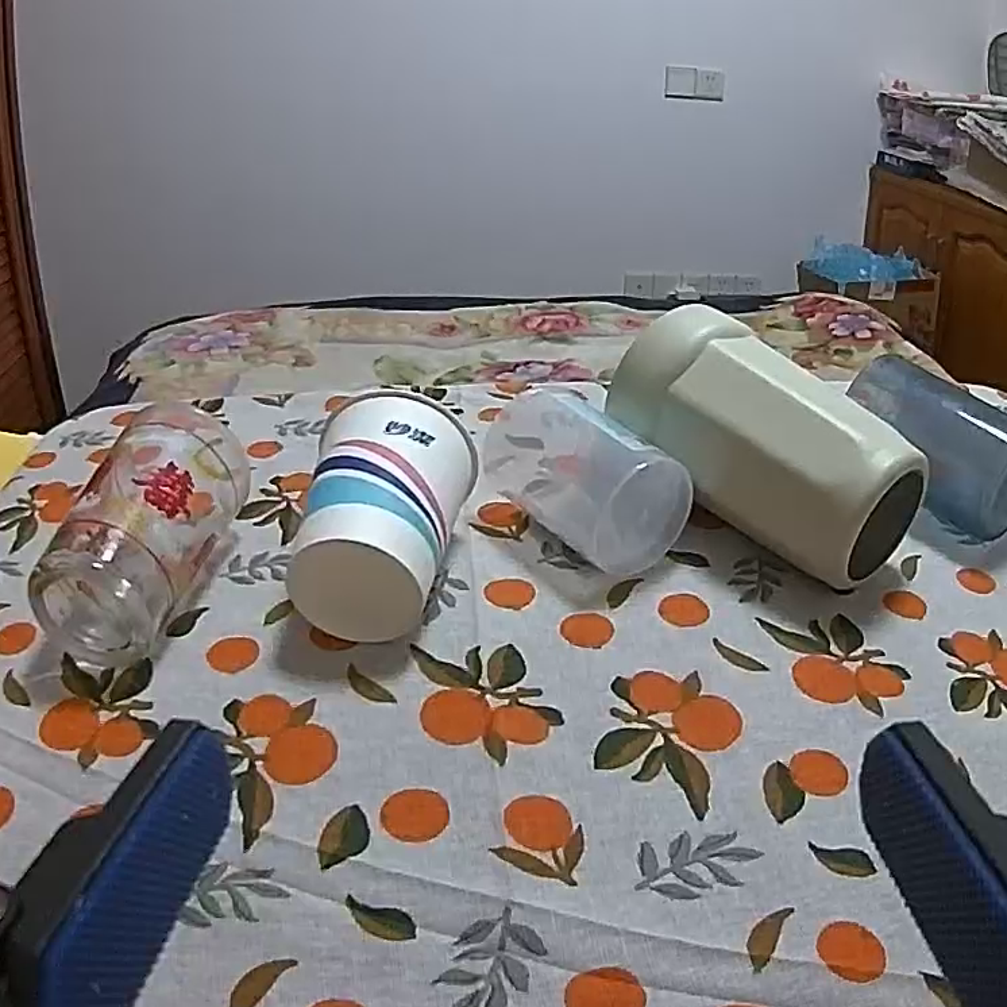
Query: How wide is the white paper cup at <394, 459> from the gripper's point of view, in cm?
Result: 5.5 centimetres
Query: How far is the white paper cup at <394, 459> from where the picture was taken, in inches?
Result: 12.1 inches
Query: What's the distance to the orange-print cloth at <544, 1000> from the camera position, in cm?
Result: 18.2 centimetres
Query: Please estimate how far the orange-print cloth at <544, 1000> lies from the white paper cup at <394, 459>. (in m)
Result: 0.196 metres
